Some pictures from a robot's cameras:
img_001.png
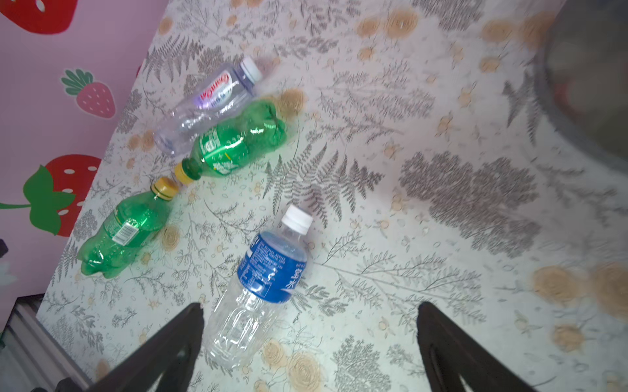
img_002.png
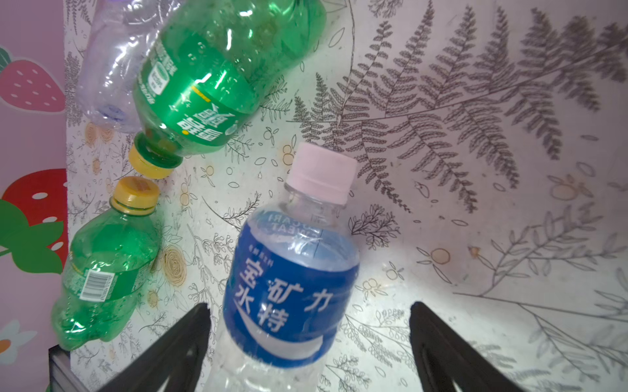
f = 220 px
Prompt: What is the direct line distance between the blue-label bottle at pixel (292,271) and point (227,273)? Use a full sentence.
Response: The direct distance between the blue-label bottle at pixel (292,271) and point (227,273) works out to 123 mm.

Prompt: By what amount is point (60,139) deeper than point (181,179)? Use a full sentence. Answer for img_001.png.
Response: Compared with point (181,179), point (60,139) is farther from the lens by 117 mm.

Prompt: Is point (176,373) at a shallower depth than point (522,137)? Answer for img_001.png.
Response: yes

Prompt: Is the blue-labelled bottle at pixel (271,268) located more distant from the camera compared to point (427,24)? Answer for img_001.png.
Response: no

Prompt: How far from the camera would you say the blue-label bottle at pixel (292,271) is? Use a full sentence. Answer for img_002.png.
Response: From where the picture was taken, the blue-label bottle at pixel (292,271) is about 87 mm away.

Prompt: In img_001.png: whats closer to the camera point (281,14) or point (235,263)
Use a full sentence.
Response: Comparing point (281,14) with point (235,263), the nearer to the camera is point (235,263).

